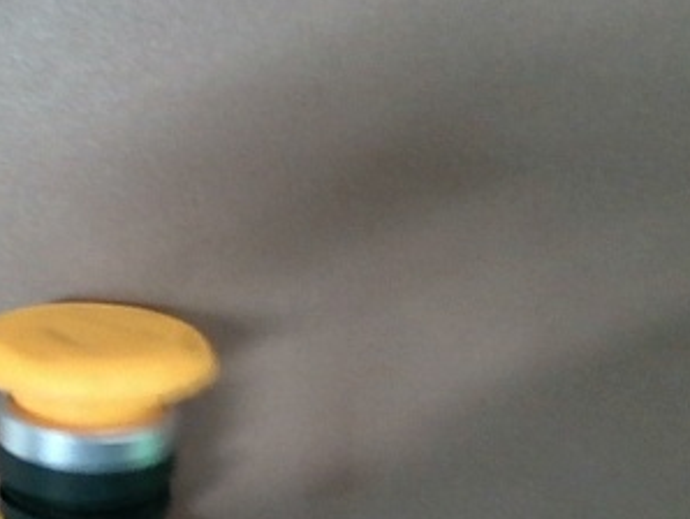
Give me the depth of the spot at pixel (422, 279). 160 millimetres.
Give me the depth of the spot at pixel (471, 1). 150 millimetres.
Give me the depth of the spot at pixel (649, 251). 161 millimetres.
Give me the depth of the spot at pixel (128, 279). 156 millimetres.
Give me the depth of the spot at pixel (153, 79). 149 millimetres.
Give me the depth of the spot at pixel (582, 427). 168 millimetres.
